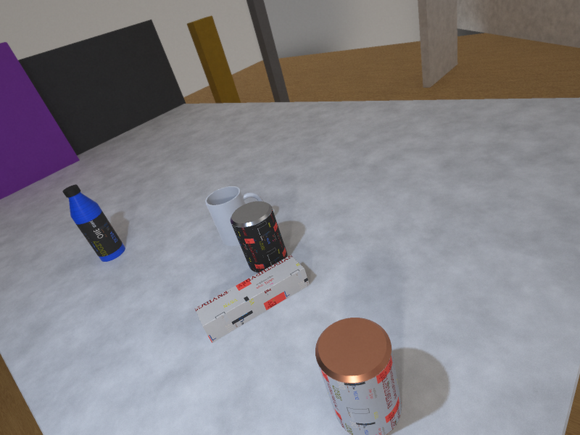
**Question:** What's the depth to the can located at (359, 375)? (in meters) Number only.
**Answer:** 0.328

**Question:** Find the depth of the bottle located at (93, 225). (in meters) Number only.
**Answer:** 0.780

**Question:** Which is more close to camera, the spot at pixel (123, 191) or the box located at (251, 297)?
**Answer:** box located at (251, 297)

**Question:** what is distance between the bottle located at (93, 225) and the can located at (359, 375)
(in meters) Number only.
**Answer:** 0.669

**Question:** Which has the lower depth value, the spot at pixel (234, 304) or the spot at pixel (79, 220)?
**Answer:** spot at pixel (234, 304)

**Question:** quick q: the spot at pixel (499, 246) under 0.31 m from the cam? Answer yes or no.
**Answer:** no

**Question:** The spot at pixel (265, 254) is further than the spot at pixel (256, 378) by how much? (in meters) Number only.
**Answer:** 0.146

